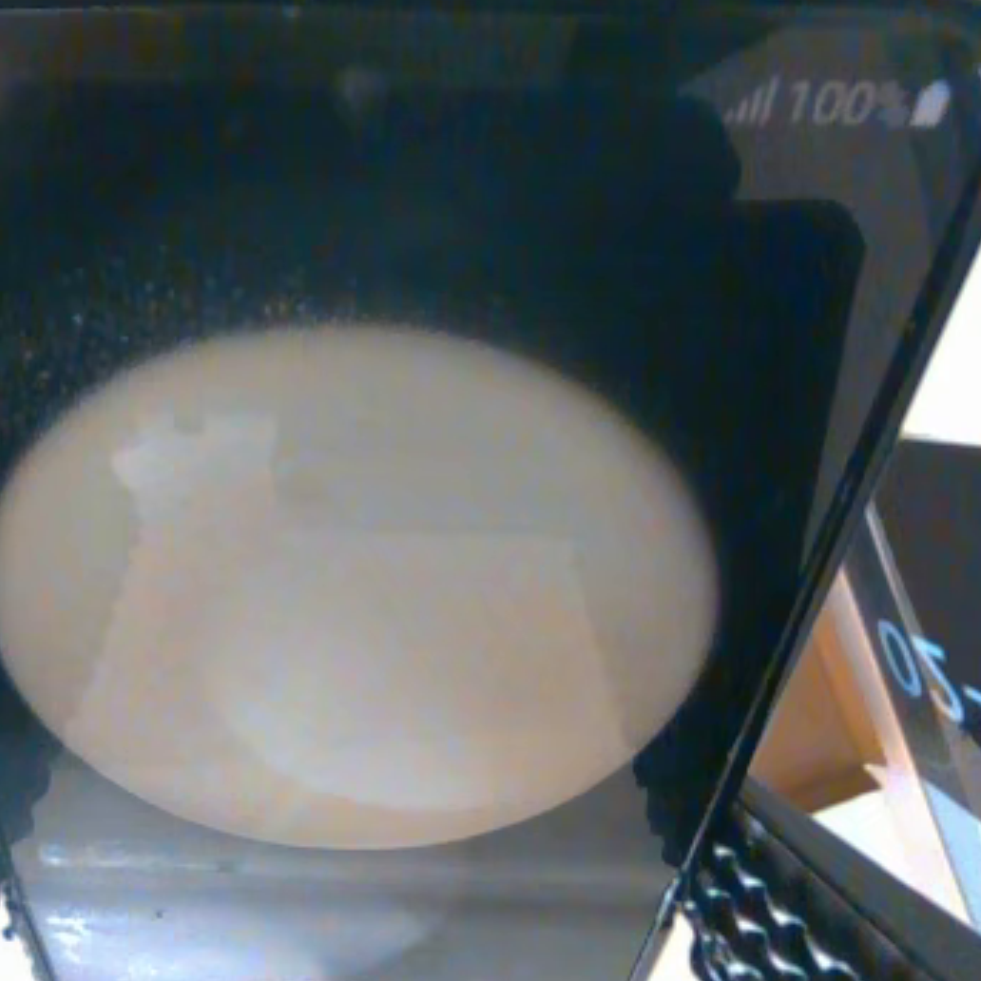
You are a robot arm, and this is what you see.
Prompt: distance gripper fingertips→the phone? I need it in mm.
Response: About 58 millimetres

